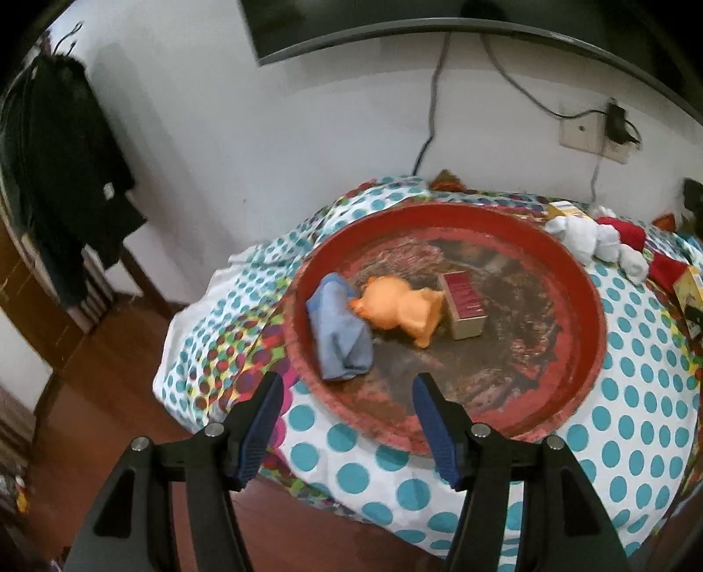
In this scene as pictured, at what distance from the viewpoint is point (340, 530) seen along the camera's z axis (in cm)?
59.6

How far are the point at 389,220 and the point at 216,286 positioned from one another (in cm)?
48.4

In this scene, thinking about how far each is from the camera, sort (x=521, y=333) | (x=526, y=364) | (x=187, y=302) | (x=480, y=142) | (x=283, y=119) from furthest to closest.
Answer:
1. (x=187, y=302)
2. (x=283, y=119)
3. (x=480, y=142)
4. (x=521, y=333)
5. (x=526, y=364)

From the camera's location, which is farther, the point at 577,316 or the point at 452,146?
the point at 452,146

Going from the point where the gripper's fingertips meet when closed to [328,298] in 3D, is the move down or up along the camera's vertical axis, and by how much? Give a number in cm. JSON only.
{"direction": "up", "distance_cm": 3.9}

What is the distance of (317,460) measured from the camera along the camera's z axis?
184 millimetres

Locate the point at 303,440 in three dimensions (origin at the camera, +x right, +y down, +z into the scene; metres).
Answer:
(-0.036, 0.111, 0.198)

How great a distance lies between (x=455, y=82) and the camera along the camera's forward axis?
317 mm

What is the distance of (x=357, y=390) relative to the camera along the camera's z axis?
222 millimetres

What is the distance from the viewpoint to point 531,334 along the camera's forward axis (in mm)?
219

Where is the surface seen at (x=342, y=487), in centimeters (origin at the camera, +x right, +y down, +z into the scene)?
(-0.3, 13.6, 16.6)

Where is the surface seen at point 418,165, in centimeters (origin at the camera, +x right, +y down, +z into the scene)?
(13.8, -26.7, 46.4)

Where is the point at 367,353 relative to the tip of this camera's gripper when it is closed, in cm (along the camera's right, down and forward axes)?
(1.8, 0.9, 9.8)

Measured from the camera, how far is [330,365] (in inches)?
8.33

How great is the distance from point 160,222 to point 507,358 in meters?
1.155

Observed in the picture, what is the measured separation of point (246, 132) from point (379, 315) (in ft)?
1.821

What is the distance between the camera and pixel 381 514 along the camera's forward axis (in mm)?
150

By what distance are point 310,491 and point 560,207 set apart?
0.544 m

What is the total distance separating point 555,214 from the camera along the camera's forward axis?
32.3 cm

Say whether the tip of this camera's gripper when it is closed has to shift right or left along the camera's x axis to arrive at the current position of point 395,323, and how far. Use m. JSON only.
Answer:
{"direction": "right", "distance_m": 0.043}

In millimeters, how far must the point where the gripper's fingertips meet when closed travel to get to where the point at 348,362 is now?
88

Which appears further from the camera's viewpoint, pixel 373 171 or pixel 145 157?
pixel 145 157

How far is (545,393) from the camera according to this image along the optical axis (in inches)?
6.89

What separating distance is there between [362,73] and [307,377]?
0.499 meters

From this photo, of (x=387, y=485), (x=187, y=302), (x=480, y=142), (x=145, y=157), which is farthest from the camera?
(x=187, y=302)

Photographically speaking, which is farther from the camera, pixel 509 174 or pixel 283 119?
pixel 283 119

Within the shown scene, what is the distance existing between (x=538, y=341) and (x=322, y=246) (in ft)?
0.865
